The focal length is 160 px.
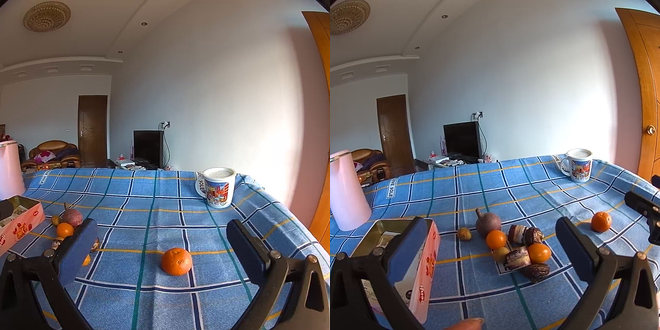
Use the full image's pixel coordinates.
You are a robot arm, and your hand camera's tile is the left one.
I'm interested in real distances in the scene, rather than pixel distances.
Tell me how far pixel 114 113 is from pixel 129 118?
1.155m

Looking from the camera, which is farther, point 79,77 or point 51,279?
point 79,77

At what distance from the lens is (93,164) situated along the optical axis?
4272 mm

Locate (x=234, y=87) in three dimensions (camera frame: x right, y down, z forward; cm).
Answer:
(55.4, -62.3, 104.7)

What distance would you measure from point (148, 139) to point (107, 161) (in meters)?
3.076

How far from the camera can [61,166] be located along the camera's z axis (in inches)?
108.78

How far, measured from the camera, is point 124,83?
3.088 metres

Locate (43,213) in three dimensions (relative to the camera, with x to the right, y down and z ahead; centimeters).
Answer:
(-30.9, 11.8, 29.4)

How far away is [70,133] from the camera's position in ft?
12.238

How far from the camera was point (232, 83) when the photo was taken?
1058 mm

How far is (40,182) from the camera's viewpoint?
1.604 feet

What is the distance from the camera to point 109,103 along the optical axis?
13.874ft

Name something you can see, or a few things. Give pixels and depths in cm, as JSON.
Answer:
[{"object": "printed mug", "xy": [219, 188], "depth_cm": 39.1}, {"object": "blue checked cloth", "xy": [154, 203], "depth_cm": 43.6}, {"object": "lone mandarin", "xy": [176, 261], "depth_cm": 18.9}]

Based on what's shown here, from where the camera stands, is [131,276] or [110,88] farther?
[110,88]

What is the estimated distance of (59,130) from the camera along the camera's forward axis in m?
3.511

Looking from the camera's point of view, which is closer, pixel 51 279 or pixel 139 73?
pixel 51 279

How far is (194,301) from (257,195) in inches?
12.77

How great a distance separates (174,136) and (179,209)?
1.467m
